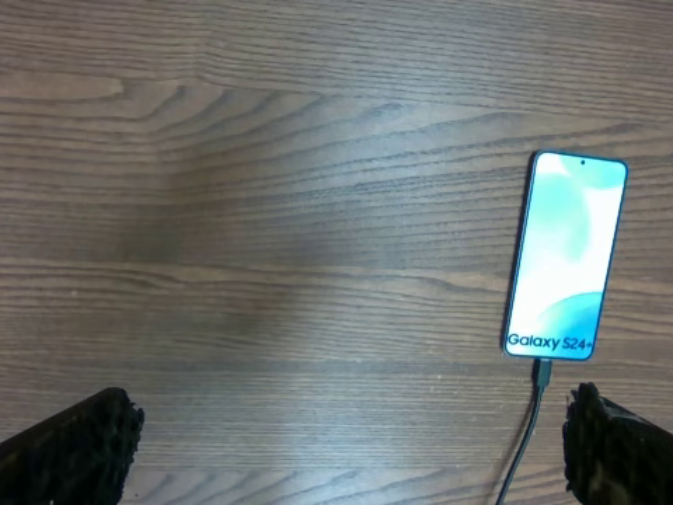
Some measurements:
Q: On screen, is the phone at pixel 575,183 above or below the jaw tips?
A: above
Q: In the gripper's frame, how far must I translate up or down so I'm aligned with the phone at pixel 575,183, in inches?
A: 1.1 in down
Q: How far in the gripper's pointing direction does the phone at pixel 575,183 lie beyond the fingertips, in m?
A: around 0.254 m
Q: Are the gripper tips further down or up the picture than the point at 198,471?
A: up
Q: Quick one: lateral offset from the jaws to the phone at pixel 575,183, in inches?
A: 6.4 in to the right
